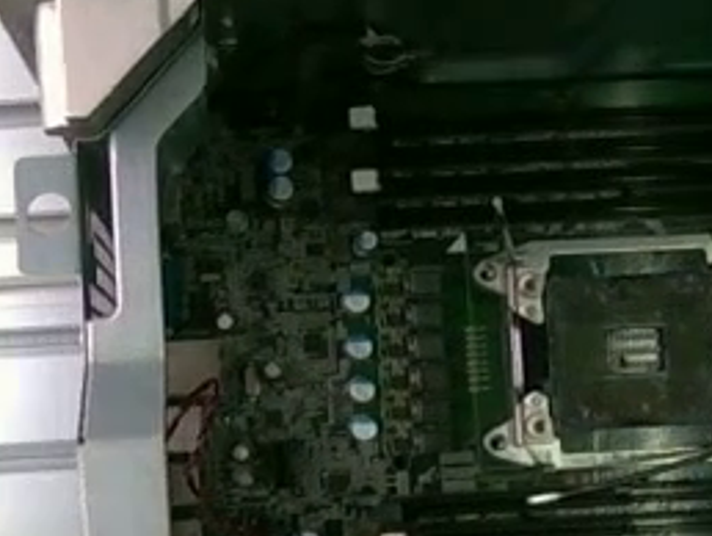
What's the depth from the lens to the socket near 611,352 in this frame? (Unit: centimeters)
Approximately 36.9 cm.
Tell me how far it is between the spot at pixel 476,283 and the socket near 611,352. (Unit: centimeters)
Approximately 5.0 cm.
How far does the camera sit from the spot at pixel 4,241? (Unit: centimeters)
Approximately 37.2 cm.
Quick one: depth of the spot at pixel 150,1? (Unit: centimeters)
Approximately 21.7 cm.
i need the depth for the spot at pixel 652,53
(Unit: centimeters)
Approximately 36.6 cm.
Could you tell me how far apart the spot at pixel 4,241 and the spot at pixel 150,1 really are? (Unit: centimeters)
Approximately 18.0 cm.
